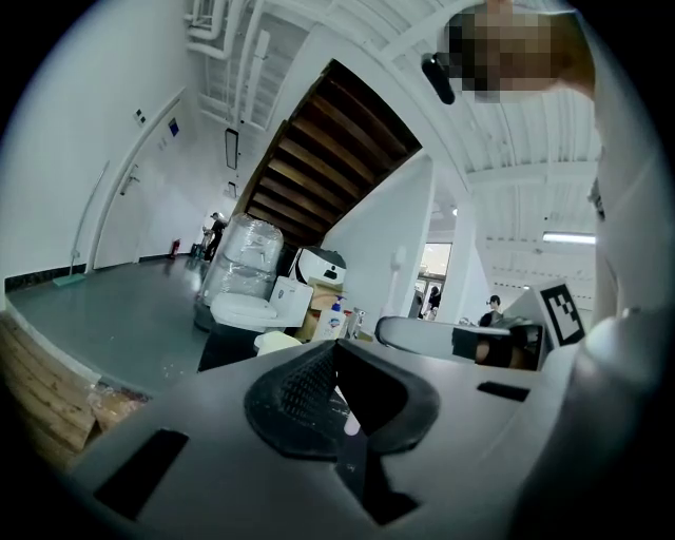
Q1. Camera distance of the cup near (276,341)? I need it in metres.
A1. around 0.272 m

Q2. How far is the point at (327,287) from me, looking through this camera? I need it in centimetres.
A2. around 138.2 cm

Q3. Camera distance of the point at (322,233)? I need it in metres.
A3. around 2.552 m

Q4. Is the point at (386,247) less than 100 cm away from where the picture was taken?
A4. no

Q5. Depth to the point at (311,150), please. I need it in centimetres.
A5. around 159.3 cm

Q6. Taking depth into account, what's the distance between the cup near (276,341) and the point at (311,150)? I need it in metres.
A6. around 2.001 m

